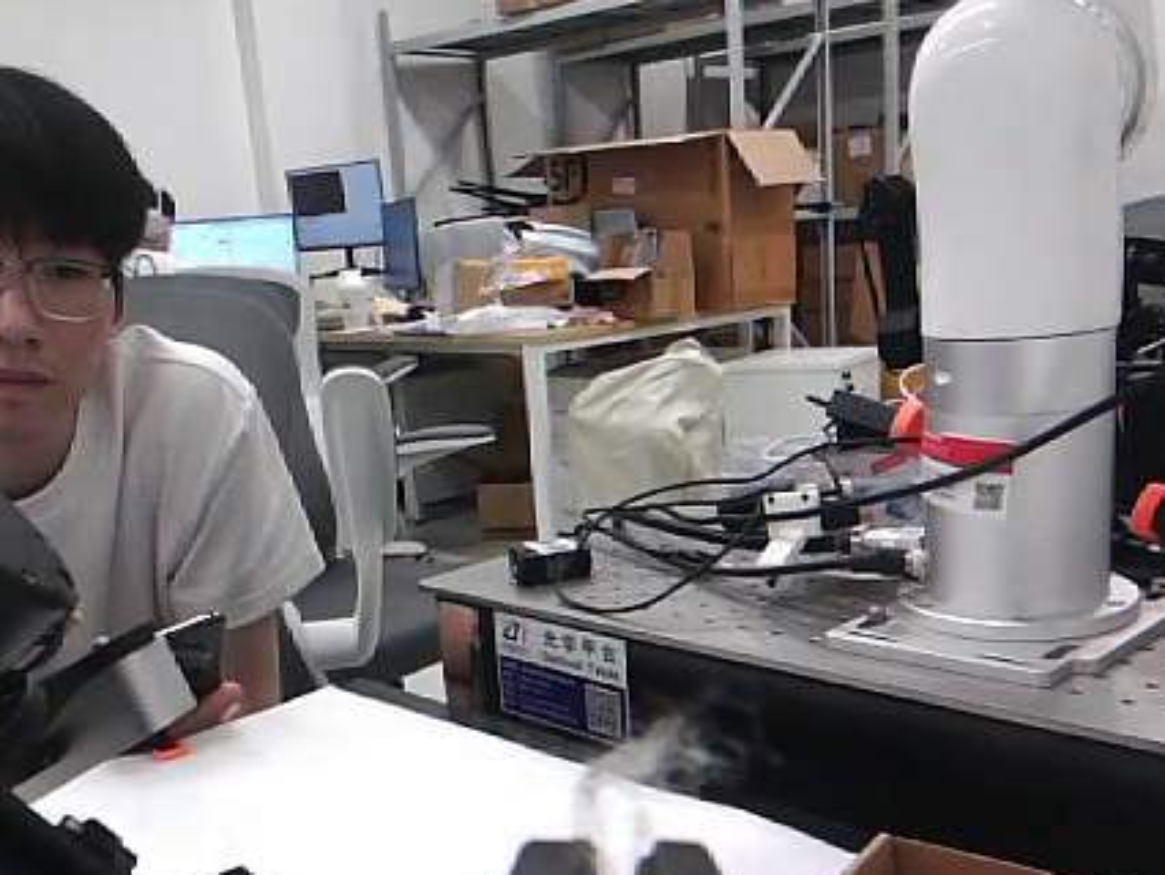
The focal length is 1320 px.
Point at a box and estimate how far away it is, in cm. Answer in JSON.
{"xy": [649, 293], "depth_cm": 308.7}
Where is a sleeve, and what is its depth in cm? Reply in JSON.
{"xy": [247, 556], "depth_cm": 105.2}
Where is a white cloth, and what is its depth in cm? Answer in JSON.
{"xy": [173, 515], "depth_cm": 101.9}
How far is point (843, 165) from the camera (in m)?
4.238
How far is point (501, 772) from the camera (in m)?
0.707
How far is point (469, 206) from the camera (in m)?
4.297
